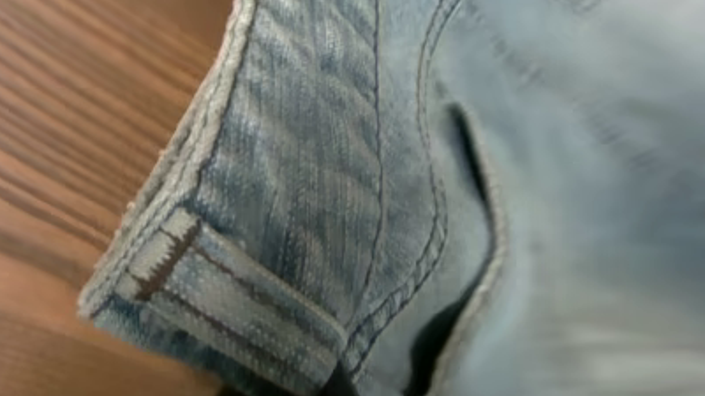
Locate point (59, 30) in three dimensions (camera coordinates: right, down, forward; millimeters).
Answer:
(-123, -70, 226)

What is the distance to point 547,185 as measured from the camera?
0.338 m

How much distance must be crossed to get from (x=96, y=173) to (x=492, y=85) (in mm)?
205

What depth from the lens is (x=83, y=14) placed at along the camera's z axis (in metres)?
0.228

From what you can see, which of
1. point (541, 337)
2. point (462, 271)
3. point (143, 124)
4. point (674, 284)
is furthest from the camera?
point (674, 284)

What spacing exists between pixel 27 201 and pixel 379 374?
0.202 m

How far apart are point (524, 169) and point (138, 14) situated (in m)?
0.218

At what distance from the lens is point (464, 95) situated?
0.305 m

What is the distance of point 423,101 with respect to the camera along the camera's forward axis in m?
0.294

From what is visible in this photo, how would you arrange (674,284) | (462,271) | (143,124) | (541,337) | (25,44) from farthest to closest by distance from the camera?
(674,284) → (541,337) → (462,271) → (143,124) → (25,44)

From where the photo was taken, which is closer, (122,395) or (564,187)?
(122,395)

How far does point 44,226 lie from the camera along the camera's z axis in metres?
0.244

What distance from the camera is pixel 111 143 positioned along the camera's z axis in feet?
0.805

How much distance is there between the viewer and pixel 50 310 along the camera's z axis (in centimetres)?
25.4

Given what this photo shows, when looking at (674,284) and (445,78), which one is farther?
(674,284)

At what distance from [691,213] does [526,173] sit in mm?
130

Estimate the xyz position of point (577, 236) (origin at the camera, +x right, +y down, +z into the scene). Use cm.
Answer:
(13.1, 2.3, 35.3)

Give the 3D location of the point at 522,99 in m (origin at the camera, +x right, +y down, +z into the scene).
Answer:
(0.092, -0.054, 0.321)

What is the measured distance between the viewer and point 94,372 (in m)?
0.270

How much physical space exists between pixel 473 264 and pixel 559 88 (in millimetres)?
109

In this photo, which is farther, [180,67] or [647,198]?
[647,198]

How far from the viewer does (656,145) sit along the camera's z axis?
361mm

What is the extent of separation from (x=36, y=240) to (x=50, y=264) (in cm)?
1.3
